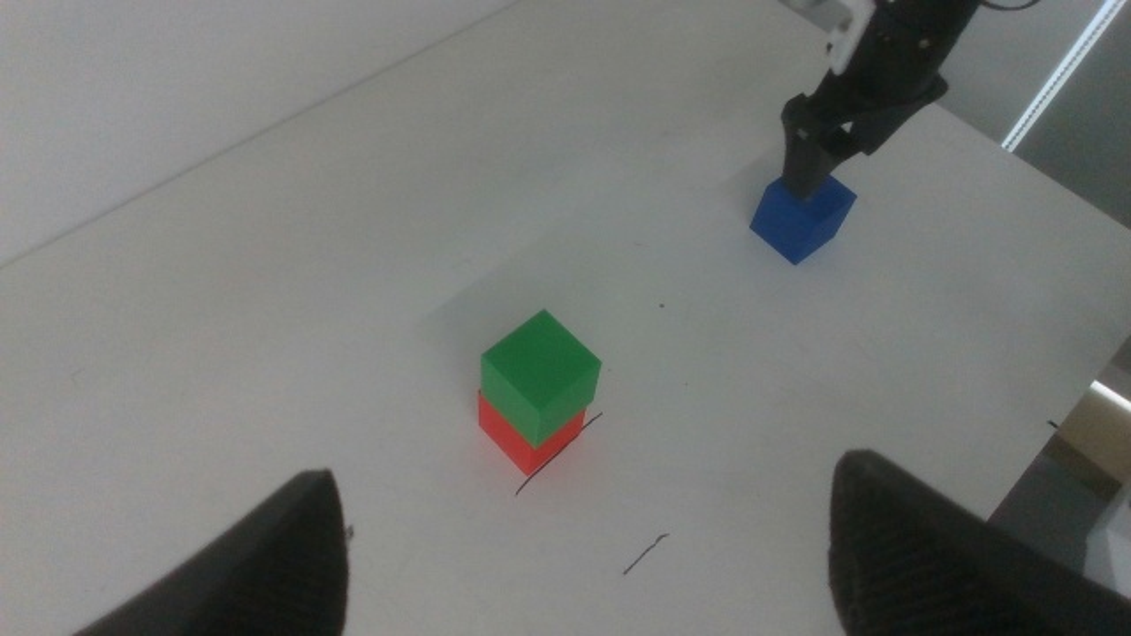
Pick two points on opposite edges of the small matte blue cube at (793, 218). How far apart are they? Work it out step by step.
Real size ≈ 6.7 cm
Edges: (772, 244), (829, 177)
Apparent size = sqrt((829 - 772)^2 + (244 - 177)^2) = 88 px
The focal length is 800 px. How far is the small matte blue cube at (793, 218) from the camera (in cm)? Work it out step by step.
Depth = focal length * real size / apparent size = 800 * 6.7 / 88 = 60.9 cm
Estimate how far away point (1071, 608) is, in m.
0.074
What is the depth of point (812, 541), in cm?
51.5
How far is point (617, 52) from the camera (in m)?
0.781
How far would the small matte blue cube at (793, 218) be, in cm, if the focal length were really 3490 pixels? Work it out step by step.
Depth = focal length * real size / apparent size = 3490 * 6.7 / 88 = 265.7 cm
